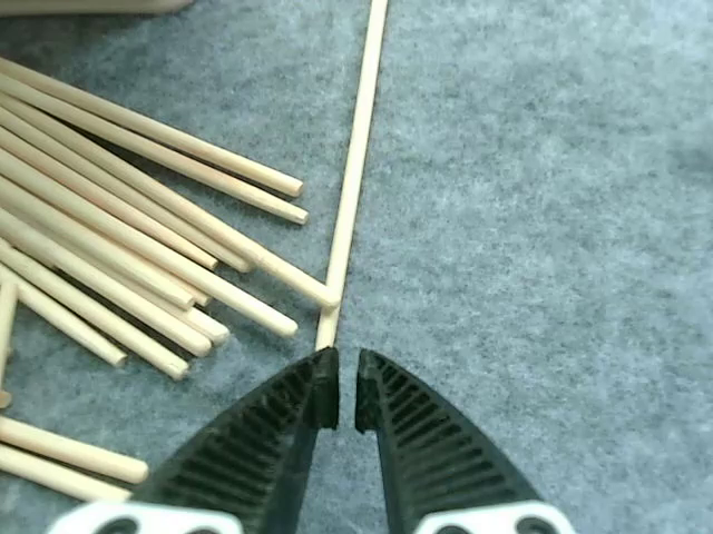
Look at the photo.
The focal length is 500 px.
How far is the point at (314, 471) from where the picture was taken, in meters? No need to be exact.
Roughly 0.14 meters.
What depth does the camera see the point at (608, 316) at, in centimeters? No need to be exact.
Roughly 15 centimeters.
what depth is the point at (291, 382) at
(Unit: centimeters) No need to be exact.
Roughly 12 centimeters.
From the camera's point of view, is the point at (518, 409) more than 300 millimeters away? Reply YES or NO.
NO.
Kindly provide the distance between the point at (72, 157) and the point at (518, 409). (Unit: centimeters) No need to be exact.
Roughly 16 centimeters.
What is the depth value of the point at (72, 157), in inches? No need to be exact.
Roughly 6 inches.
